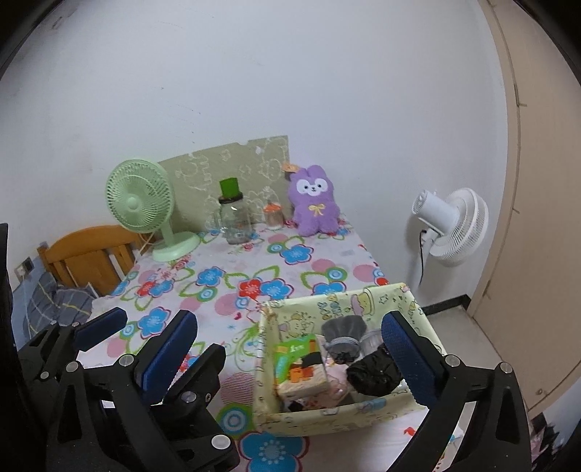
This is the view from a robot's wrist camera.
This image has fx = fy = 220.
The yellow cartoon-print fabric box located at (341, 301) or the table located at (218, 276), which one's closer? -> yellow cartoon-print fabric box
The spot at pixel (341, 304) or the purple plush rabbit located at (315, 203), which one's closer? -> spot at pixel (341, 304)
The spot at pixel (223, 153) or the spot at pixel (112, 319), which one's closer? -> spot at pixel (112, 319)
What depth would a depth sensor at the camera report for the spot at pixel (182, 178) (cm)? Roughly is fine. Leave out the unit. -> 68
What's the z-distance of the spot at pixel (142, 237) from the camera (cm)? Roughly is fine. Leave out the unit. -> 72
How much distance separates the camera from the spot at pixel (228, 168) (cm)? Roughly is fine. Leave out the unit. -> 68
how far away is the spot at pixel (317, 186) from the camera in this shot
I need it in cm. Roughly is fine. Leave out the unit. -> 63
